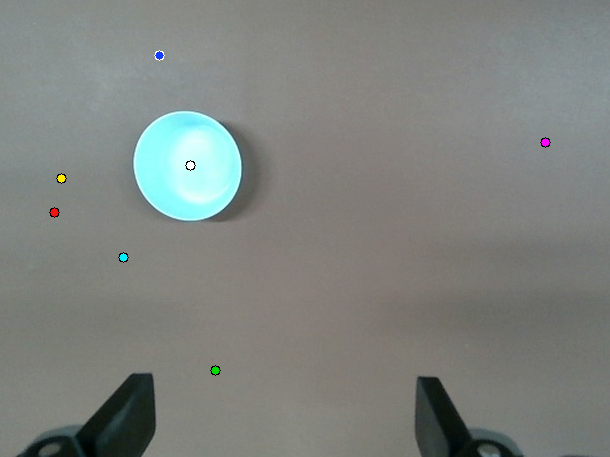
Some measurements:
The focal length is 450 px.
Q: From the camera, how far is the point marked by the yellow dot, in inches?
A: 21 inches
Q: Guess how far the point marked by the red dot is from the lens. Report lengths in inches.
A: 22 inches
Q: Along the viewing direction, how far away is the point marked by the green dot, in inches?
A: 23 inches
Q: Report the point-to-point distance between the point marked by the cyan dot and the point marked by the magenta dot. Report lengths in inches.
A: 21 inches
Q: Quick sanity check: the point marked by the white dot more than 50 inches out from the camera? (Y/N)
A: N
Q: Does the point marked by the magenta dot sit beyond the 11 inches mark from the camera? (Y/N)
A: Y
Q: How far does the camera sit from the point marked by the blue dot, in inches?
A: 20 inches
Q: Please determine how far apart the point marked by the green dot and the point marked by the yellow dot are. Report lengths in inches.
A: 12 inches
